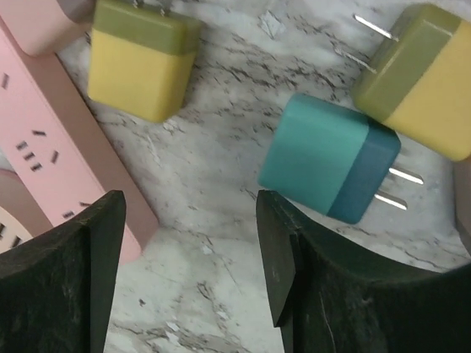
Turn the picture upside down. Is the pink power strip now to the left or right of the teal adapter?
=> Right
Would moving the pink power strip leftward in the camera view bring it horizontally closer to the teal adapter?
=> No
